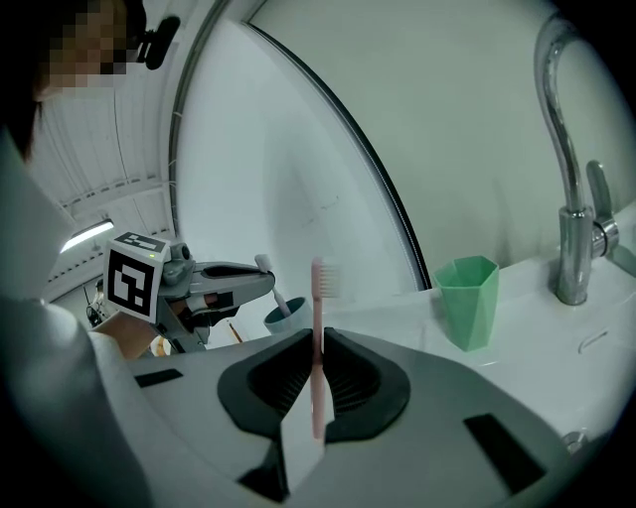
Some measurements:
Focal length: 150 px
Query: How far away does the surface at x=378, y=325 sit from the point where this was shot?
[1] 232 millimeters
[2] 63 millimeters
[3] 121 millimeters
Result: 1
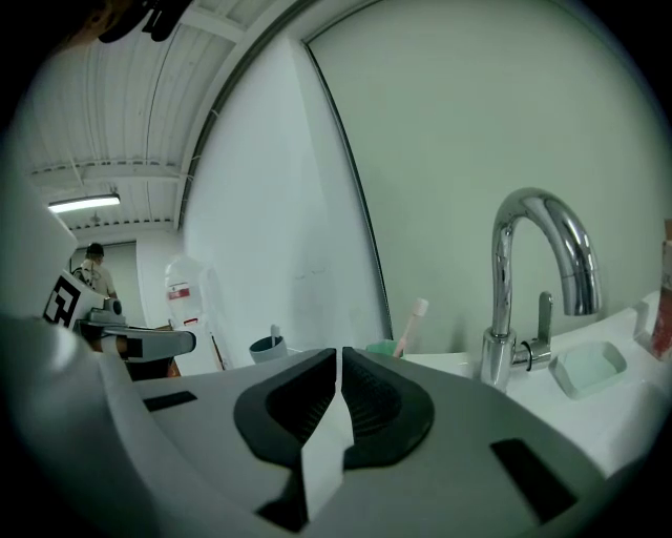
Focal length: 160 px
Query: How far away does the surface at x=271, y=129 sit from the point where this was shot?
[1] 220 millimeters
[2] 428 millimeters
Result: 2
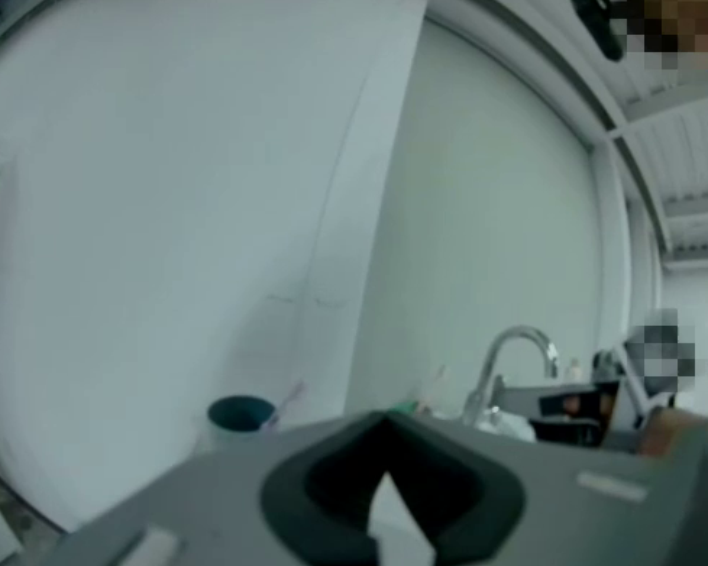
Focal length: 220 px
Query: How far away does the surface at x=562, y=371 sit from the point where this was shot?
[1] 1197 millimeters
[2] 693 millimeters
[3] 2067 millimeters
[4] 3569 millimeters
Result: 2
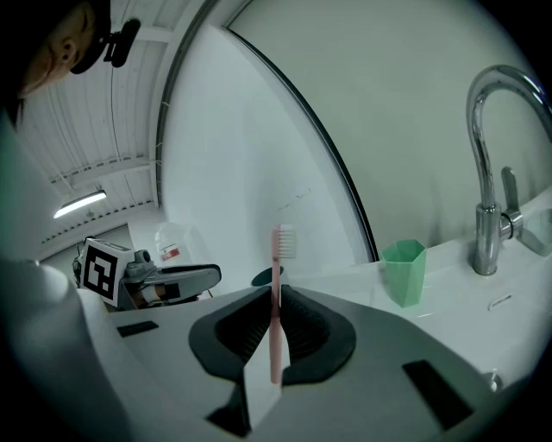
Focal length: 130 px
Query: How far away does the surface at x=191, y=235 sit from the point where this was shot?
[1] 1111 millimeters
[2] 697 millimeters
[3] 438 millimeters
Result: 1
